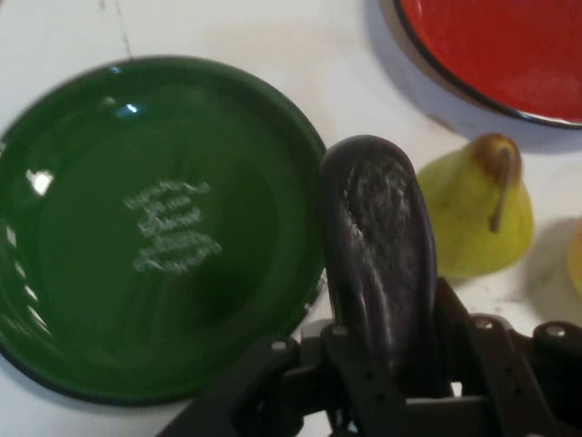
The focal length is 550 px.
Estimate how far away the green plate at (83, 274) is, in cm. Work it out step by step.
True size ≈ 21.8 cm
Opposite edges: (162, 57), (162, 401)
Size in the image = 401 − 57 = 344 px
Depth = focal length × true size ÷ size in the image = 550 × 21.8 ÷ 344 = 34.9 cm
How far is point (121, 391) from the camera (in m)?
0.30
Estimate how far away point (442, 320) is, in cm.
15.5
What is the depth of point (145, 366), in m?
0.32
